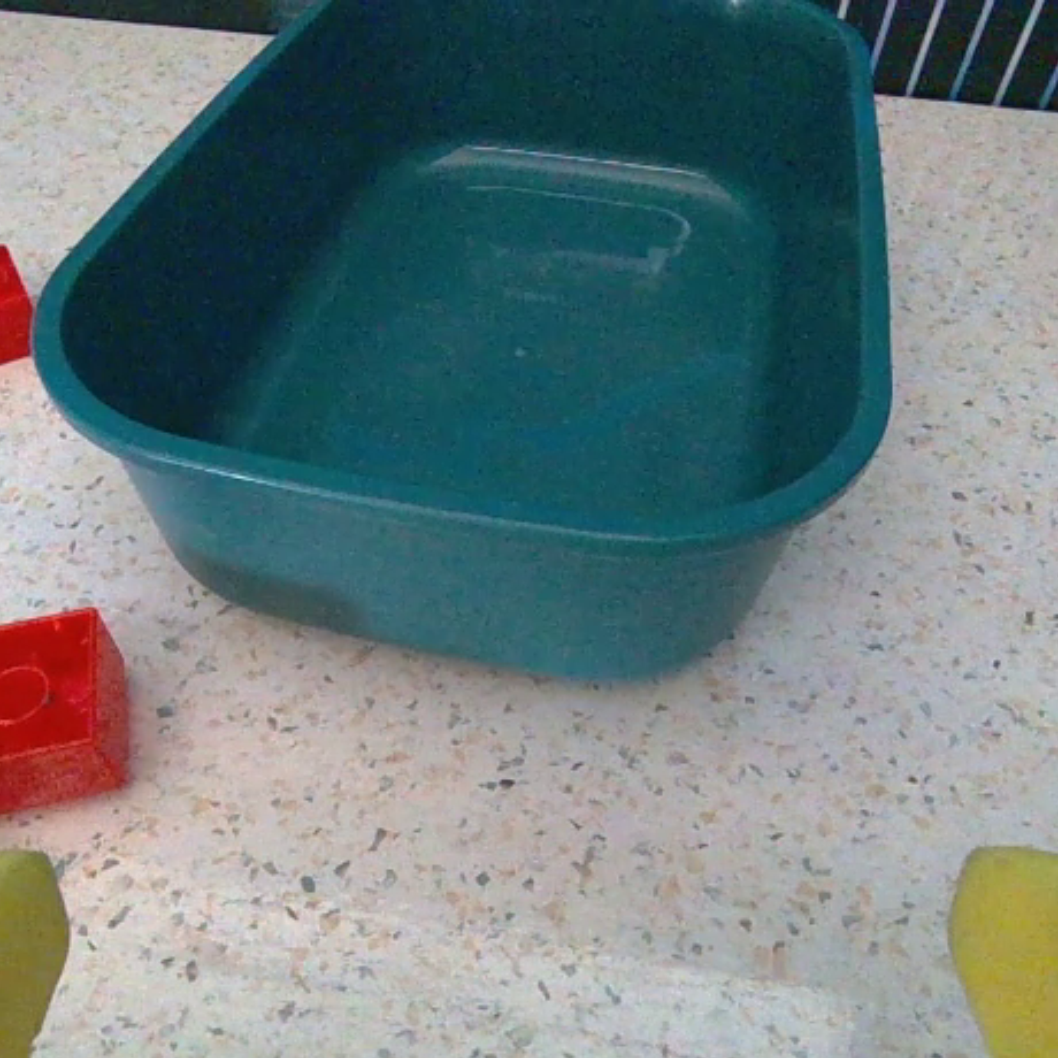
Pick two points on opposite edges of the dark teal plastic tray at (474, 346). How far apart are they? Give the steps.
True size ≈ 15.9 cm
Edge pixels: (35, 339), (886, 339)
Size in pixels = 886 - 35 = 851 px
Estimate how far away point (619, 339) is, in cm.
27.1
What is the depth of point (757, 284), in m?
0.288
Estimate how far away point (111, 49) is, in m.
0.406
